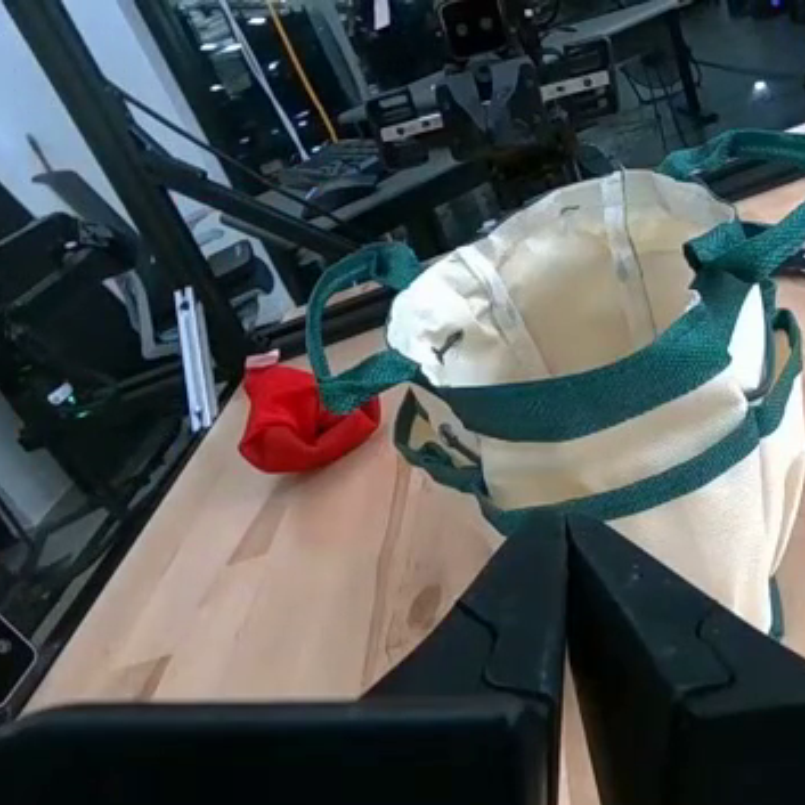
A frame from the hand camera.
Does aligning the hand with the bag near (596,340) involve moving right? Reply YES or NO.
YES
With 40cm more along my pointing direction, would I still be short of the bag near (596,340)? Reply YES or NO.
NO
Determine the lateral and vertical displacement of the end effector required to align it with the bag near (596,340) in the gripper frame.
3.8cm right and 4.4cm down
